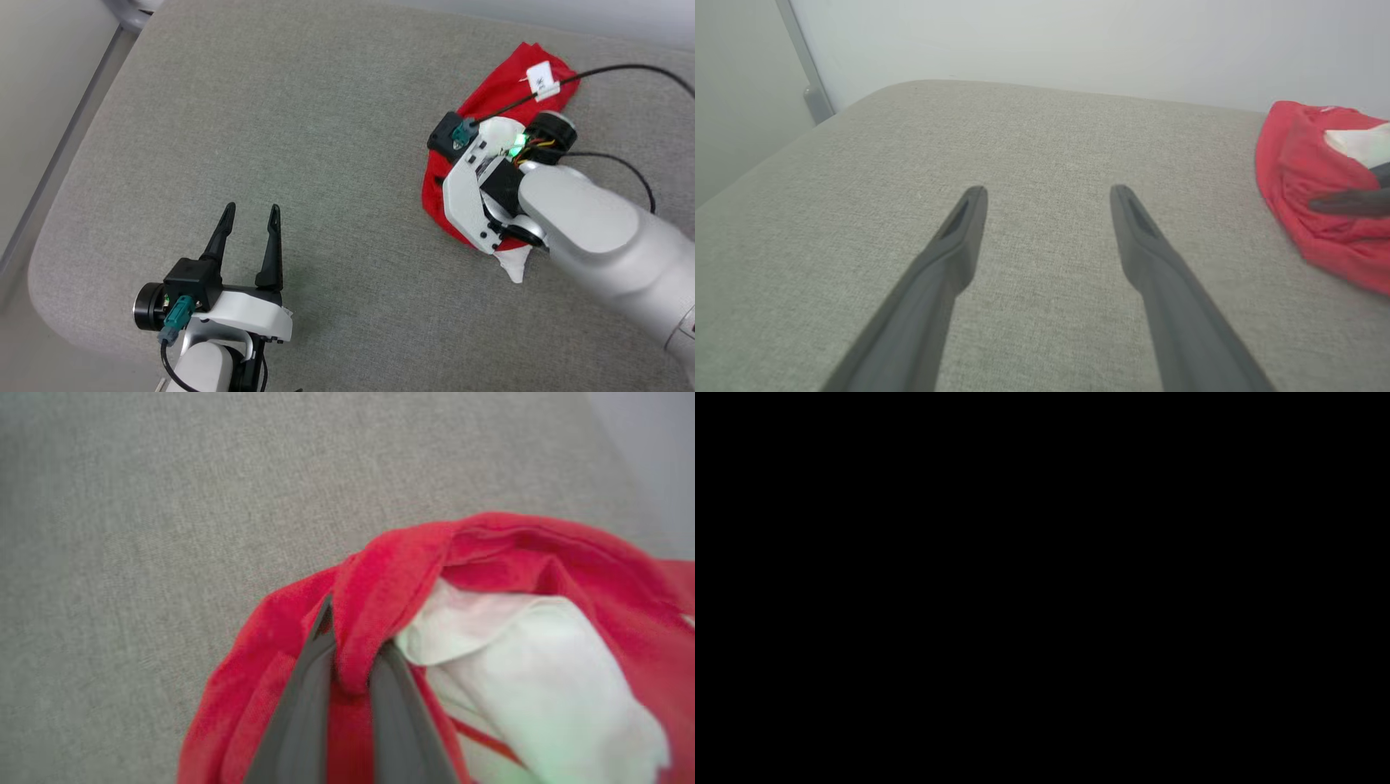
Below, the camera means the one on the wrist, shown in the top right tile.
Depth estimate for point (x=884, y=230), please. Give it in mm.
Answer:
About 227 millimetres
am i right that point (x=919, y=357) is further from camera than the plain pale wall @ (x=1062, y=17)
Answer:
No
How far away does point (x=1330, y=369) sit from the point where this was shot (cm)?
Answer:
About 15.2 centimetres
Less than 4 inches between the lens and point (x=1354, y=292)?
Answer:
No
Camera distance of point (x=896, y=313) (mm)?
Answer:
About 67 millimetres
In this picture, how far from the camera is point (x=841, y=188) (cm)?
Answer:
About 26.5 centimetres
